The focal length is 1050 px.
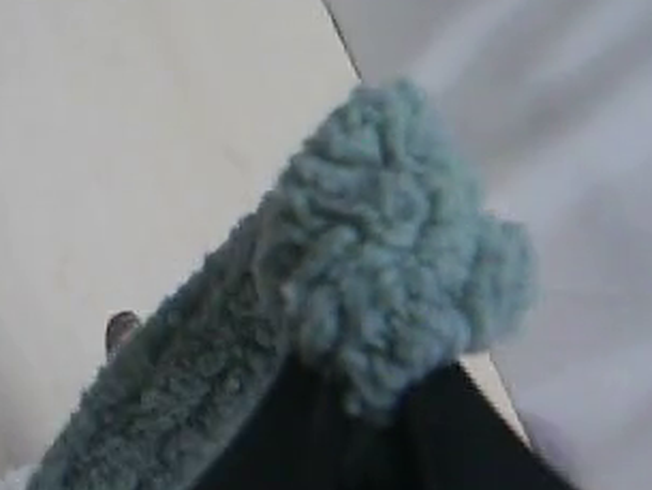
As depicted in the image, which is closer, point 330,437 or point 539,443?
point 330,437

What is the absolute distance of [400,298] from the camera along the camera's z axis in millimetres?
109

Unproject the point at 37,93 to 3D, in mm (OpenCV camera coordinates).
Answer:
(-140, -74, 508)

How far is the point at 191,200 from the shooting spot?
53.9 centimetres

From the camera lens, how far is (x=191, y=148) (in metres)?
0.553

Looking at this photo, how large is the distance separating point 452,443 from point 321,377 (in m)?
0.019

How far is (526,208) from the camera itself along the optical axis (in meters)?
0.590

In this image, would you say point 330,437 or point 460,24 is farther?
point 460,24

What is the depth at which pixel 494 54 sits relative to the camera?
0.576 meters

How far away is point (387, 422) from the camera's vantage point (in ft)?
0.343

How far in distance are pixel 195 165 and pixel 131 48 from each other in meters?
0.073

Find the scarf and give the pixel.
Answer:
(370, 253)

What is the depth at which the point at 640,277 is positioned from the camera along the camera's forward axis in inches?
21.69

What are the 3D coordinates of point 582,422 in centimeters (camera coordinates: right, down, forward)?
(14.2, 9.8, 59.6)

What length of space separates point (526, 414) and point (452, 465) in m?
0.548

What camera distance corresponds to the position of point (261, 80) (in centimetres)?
60.5

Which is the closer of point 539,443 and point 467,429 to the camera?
point 467,429

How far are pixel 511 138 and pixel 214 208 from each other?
0.562 ft
